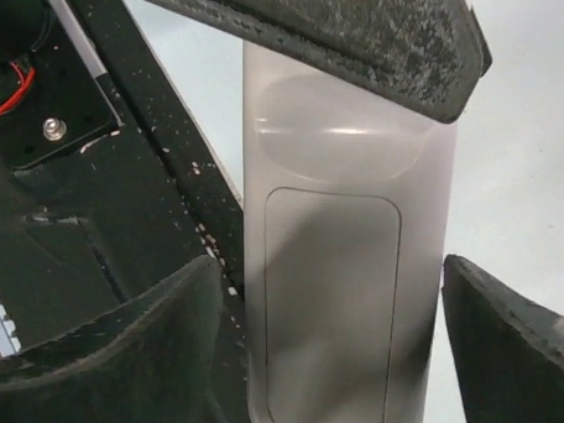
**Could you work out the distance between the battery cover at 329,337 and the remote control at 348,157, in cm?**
3.8cm

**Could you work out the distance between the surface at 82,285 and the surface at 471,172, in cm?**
24.9cm

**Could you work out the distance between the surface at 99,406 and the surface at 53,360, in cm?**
1.2cm

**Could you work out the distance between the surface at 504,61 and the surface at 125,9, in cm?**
27.3cm

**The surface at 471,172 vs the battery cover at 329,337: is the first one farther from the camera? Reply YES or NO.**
YES

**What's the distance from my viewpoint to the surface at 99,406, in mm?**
75mm

